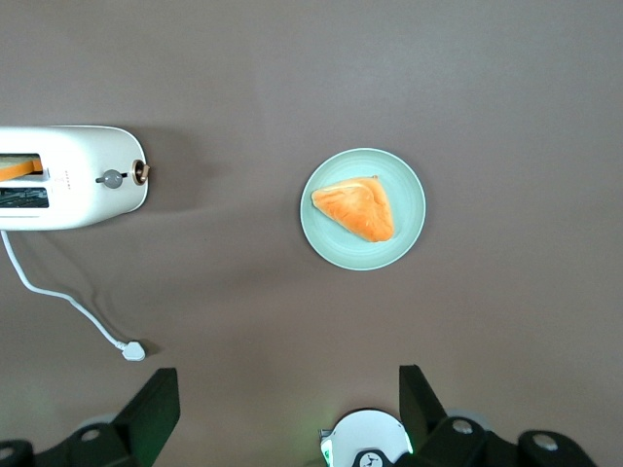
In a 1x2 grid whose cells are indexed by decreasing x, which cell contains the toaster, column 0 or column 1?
Column 1.
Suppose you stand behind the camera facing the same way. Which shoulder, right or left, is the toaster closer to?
Left.
